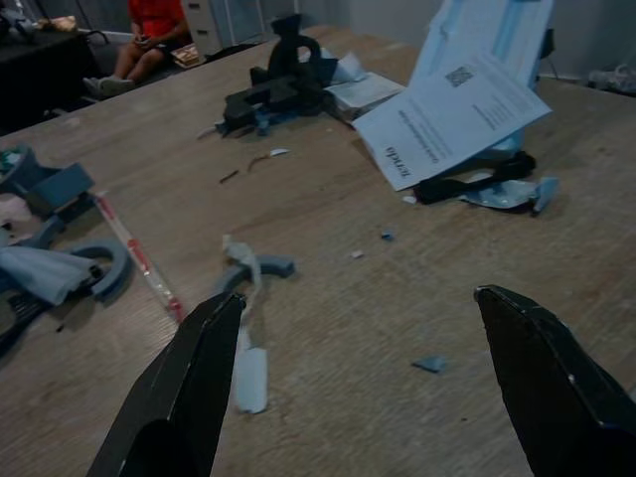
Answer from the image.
Q: Measured from the camera, is the surface at (401, 79) farther than the surface at (381, 308)? Answer yes or no.
A: Yes
Q: Could you estimate how far the surface at (130, 223) is from the camera, in cm? Number only.
A: 37.0
Q: Determine the distance from the surface at (81, 207) to the surface at (401, 79). Give it in cm. Number only.
A: 40.1
